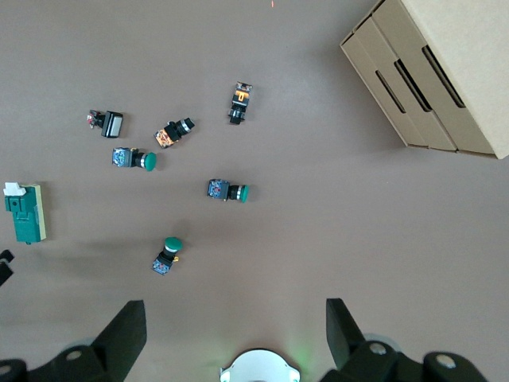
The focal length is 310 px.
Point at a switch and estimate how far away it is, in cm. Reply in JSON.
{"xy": [25, 211], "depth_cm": 61.9}
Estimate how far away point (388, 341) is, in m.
0.710
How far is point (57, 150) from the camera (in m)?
0.633
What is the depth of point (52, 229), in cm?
66.9
